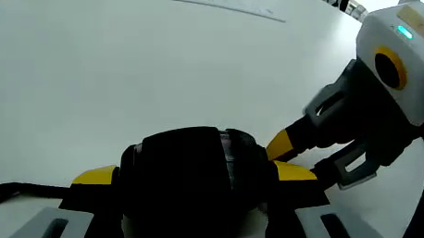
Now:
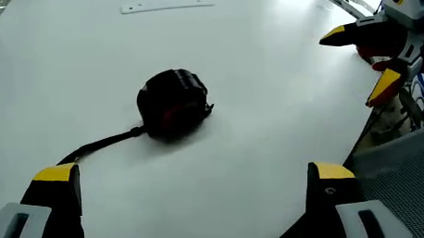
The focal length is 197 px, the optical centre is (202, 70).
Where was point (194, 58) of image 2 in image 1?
[250, 89]
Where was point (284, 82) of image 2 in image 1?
hidden
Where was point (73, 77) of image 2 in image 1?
[65, 62]
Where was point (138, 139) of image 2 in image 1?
hidden
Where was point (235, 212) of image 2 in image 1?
out of view
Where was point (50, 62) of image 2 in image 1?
[50, 32]
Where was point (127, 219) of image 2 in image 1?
out of view
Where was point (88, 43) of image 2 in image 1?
[107, 22]
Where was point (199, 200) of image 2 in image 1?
out of view
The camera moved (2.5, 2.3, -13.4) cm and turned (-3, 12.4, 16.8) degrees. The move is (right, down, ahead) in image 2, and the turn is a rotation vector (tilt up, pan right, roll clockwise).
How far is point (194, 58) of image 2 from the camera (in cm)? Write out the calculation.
Match in image 1: (250, 89)
Lens distortion: small
Without the rotation = (250, 89) rotated by (3, -12.4, -16.8) degrees = (209, 70)
Shift in x = 209 − 194 = 15 px
Pixels from centre = 209 − 202 = 7 px
Depth = (focal length × move right − pixels from centre × move ahead) / shift = (197 × 2.5 − 7 × (-13.4)) / 15 = (492.5 − (-93.8)) / 15 = 586.3 / 15 = 39.1 cm
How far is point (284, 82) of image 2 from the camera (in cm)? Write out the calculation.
Match in image 1: hidden, so can't triangulate
Depth by eye ≈ 38.6 cm
